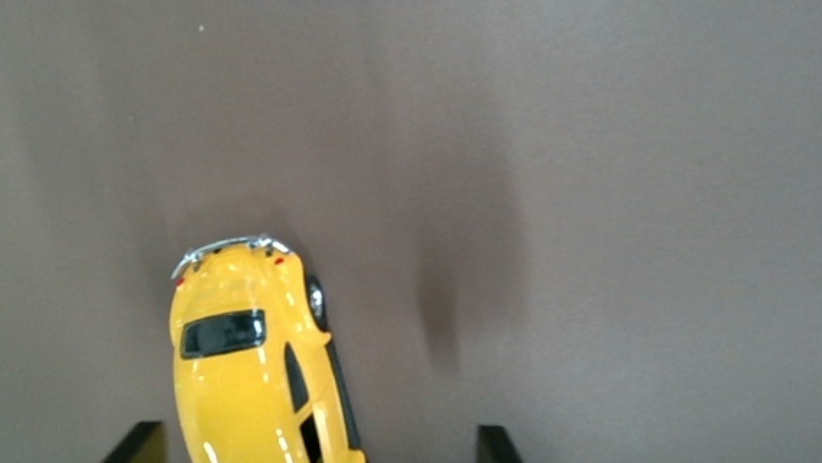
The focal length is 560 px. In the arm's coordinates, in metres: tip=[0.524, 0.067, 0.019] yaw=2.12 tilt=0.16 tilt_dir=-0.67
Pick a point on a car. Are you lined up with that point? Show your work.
Car: at (267, 397)
Where the gripper would land: (326, 440)
Error right in the picture ≈ -0.013 m
Error up in the picture ≈ 0.019 m
Picture right, in the arm's axes = (cos(yaw), sin(yaw)) = (cos(2.12), sin(2.12)) = (-0.522, 0.853)
Picture up, in the arm's axes = (-sin(yaw), cos(yaw)) = (-0.853, -0.522)
Move = error right × picture right + error up × picture up = -0.013 × (-0.522, 0.853) + 0.019 × (-0.853, -0.522) = (-0.009, -0.021) m
Goal = tip + move = (0.524, 0.067) + (-0.009, -0.021) = (0.515, 0.046) m
Distance to move = √((-0.009)² + (-0.021)²) = 0.023 m
Lined up (within 0.02 m)? 0.023 ≥ 0.02, so no
